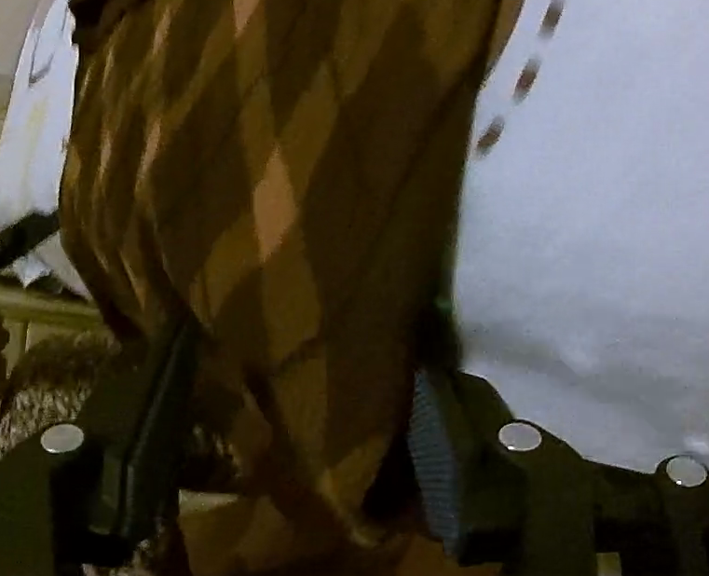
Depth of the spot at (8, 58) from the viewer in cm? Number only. 91.0
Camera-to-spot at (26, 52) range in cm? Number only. 84.4
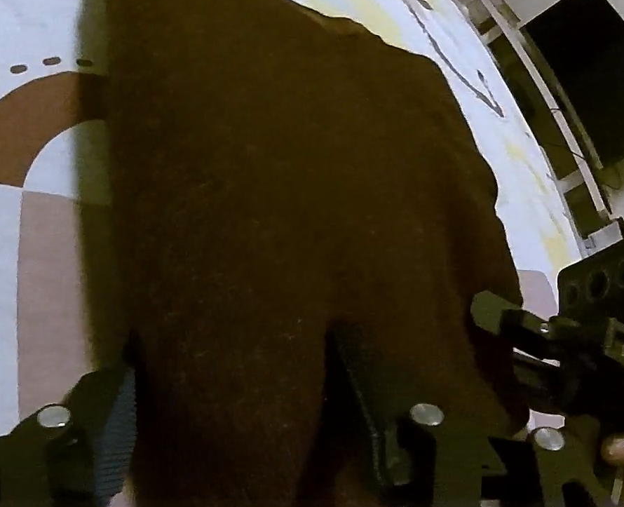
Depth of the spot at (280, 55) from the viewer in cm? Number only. 16.2
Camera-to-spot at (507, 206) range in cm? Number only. 44.7
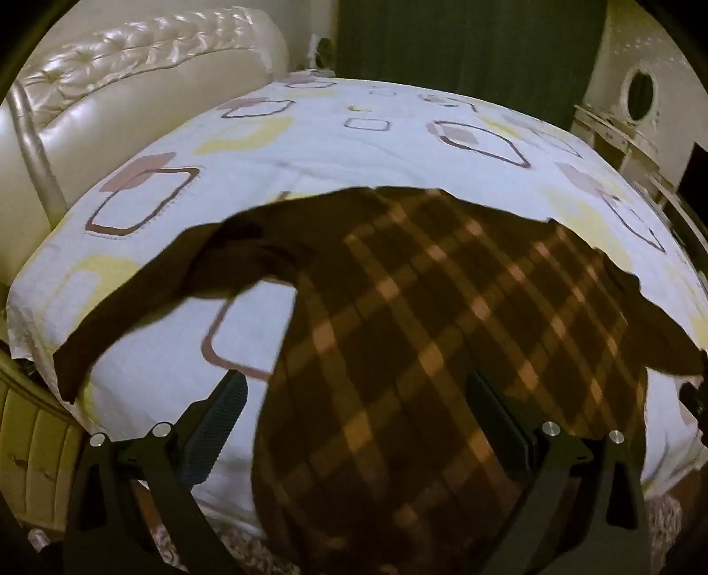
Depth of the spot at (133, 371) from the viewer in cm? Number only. 19.0
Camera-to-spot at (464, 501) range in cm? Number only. 13.8
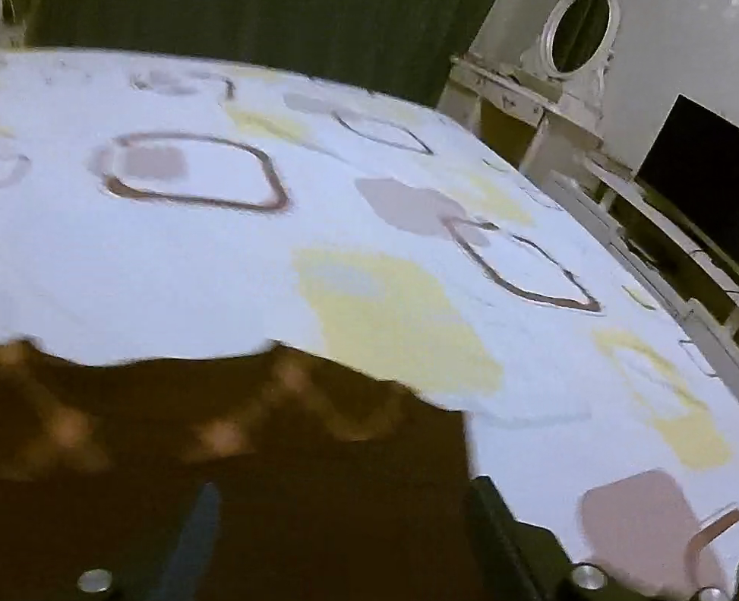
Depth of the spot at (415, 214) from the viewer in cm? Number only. 70.4
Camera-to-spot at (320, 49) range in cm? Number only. 259.8
